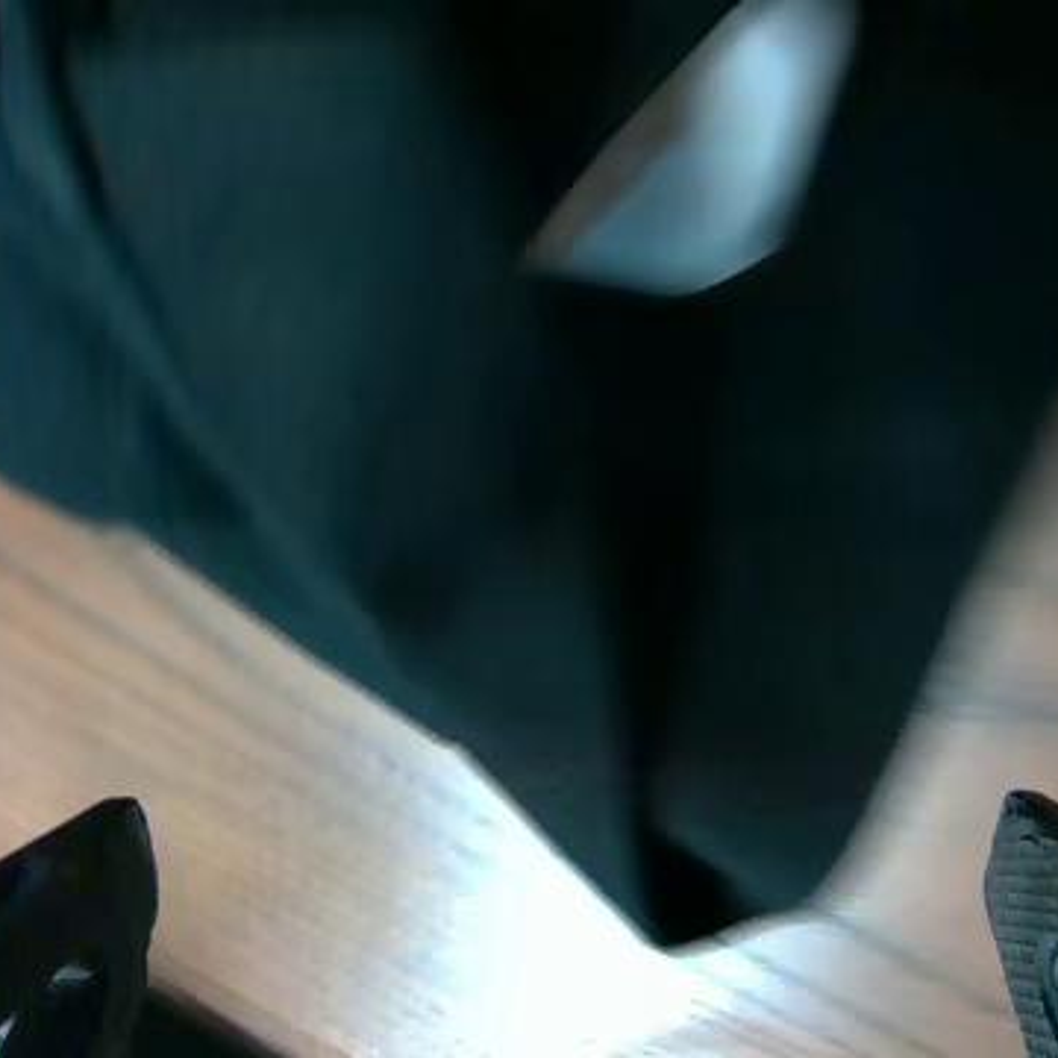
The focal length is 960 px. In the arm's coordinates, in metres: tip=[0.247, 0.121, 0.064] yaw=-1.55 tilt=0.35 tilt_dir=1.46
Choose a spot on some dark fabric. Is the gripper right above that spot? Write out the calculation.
Dark fabric: pixel (603, 509)
Spot straight below the gripper: (719, 576)
Gap right in the picture ≈ -0.019 m
Gap up in the picture ≈ 0.012 m
Picture right, in the arm's axes = (cos(yaw), sin(yaw)) = (cos(-1.55), sin(-1.55)) = (0.021, -1.000)
Picture up, in the arm's axes = (-sin(yaw), cos(yaw)) = (1.000, 0.021)
Move = gap right × picture right + gap up × picture up = -0.019 × (0.021, -1.000) + 0.012 × (1.000, 0.021) = (0.012, 0.019) m
New position = tip + move = (0.247, 0.121) + (0.012, 0.019) = (0.259, 0.140) m
Length of the move = √(0.012² + 0.019²) = 0.022 m
Lined up (within 0.02 m)? 0.022 ≥ 0.02, so no
